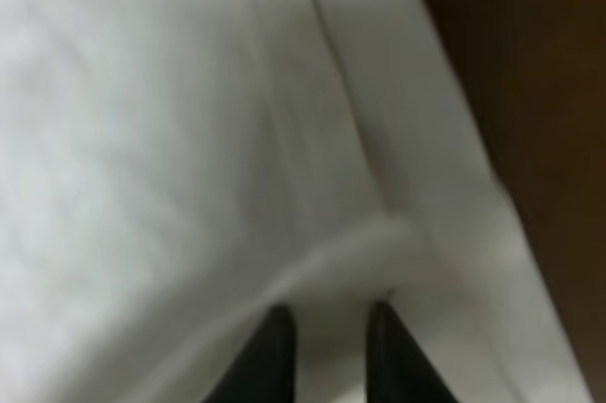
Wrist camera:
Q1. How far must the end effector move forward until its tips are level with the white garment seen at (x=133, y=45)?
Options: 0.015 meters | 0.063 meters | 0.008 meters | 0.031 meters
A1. 0.063 meters

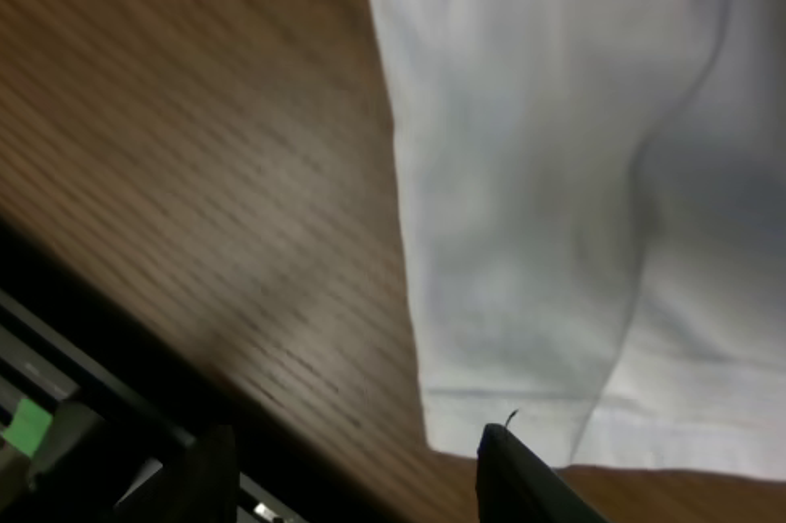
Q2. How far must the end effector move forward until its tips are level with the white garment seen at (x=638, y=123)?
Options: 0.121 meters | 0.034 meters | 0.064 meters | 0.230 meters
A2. 0.064 meters

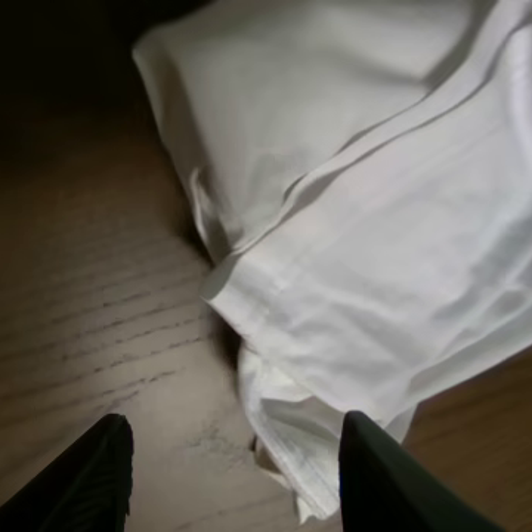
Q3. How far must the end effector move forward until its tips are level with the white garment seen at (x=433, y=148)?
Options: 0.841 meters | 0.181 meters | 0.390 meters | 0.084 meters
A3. 0.084 meters

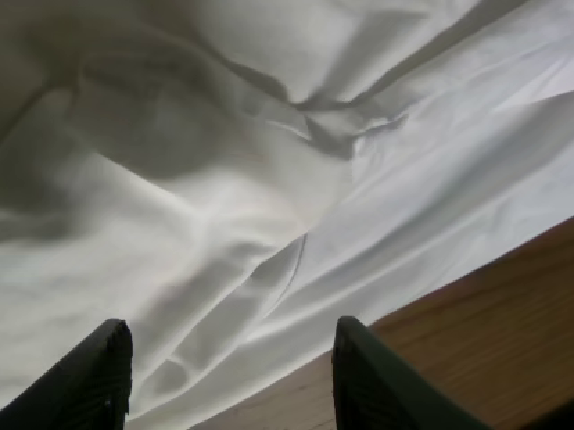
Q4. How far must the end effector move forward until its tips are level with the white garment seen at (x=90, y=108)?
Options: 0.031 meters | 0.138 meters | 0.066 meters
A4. 0.066 meters

